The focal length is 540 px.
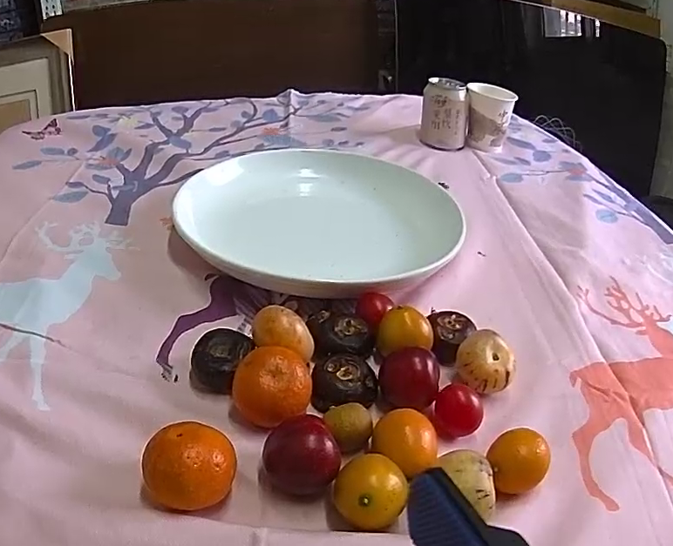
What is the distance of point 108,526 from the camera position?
0.22 m

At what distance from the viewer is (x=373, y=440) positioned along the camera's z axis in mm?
277

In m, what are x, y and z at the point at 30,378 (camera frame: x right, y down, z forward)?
(-0.194, 0.067, 0.299)

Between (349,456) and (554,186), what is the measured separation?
489 mm

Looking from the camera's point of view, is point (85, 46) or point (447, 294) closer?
point (447, 294)

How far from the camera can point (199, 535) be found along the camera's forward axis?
225mm

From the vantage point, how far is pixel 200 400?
1.016ft

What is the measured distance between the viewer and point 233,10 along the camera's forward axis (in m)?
1.28

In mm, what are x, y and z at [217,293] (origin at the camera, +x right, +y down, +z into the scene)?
(-90, 15, 400)

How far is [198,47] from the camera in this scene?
1.30 meters

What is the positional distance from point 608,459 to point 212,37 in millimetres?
1328

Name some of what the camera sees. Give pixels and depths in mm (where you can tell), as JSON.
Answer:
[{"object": "empty white plate", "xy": [420, 266]}, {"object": "paper cup", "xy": [490, 116], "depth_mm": 700}, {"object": "drink can", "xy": [444, 114], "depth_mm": 697}]

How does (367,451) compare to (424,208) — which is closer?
(367,451)

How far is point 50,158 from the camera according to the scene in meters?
0.62

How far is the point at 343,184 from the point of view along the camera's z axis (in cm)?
56.2

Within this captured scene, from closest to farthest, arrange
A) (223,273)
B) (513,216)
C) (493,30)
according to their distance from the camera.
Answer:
(223,273), (513,216), (493,30)

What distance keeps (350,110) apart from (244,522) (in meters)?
0.69

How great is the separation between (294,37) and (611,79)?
981mm
